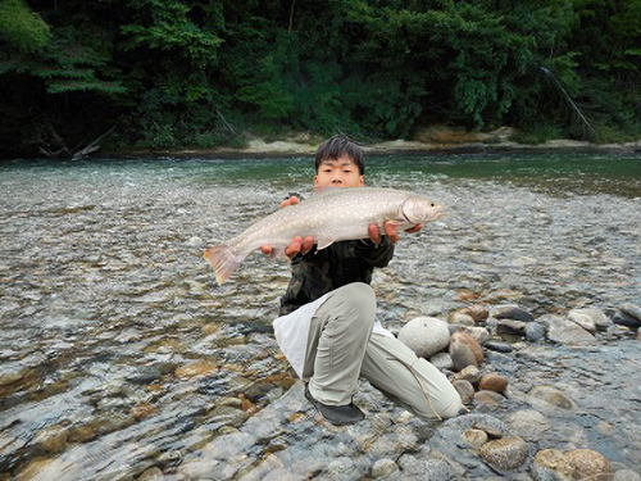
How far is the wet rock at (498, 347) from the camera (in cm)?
332.0
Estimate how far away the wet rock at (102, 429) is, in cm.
245.6
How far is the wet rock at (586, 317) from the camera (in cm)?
372.9
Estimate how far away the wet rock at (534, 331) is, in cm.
349.1
